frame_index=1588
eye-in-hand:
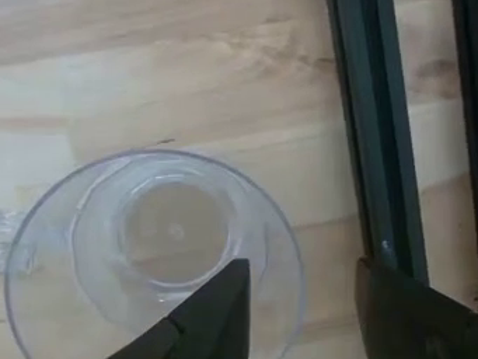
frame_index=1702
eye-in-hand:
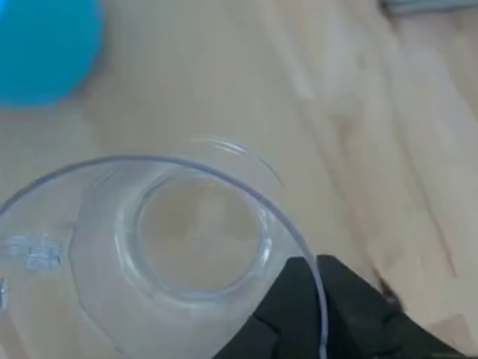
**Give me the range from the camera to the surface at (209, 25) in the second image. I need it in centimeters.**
Depth: 38.6 centimetres.

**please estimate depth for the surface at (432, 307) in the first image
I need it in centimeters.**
Somewhere near 7.5 centimetres.

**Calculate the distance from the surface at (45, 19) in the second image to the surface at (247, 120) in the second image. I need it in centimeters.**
22.0 centimetres

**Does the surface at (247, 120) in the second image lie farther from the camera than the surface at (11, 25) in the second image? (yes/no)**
Yes

